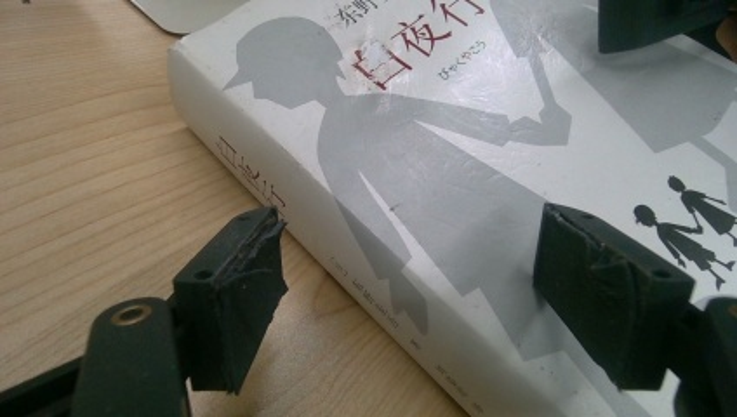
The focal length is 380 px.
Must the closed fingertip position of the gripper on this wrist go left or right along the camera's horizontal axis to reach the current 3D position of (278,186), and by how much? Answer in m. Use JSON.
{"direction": "left", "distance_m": 0.038}

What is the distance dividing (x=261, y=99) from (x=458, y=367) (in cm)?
10.0

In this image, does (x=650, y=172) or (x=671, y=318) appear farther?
(x=650, y=172)

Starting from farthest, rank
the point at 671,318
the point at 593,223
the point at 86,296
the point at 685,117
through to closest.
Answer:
the point at 685,117
the point at 86,296
the point at 593,223
the point at 671,318

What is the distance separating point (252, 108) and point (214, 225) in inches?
1.89

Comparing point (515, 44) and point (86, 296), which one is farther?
point (515, 44)

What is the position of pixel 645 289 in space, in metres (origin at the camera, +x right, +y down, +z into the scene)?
(0.045, 0.013, 0.060)

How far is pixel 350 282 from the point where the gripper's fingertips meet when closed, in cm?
2.6

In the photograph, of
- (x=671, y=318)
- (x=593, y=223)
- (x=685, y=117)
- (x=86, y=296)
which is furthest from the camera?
(x=685, y=117)

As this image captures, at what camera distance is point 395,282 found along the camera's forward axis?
0.10 m

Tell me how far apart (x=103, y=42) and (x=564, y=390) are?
23.5 centimetres

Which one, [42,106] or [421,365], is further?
[42,106]

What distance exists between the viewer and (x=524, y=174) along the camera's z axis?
4.59 inches

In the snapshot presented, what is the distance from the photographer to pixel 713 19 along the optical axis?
14.1 centimetres

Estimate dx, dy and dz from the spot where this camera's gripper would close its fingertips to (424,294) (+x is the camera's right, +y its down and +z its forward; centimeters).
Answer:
(0.5, 1.4, -1.8)

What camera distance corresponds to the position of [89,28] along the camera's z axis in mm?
187

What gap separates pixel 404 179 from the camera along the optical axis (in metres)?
0.11

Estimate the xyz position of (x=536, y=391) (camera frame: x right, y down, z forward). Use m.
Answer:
(0.038, 0.041, 0.085)

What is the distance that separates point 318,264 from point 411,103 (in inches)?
2.62

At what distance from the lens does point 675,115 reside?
0.15 meters

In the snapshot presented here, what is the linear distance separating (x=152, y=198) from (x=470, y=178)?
4.45 inches

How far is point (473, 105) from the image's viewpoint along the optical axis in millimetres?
132

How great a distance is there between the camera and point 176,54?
13.1 centimetres

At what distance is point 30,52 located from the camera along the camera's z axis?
0.17m

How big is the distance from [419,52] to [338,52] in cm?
3.1

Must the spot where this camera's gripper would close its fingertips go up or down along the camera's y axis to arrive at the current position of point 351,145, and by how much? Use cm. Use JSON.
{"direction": "up", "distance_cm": 2.7}

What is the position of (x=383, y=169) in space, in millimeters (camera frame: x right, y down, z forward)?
(4, -11, 110)
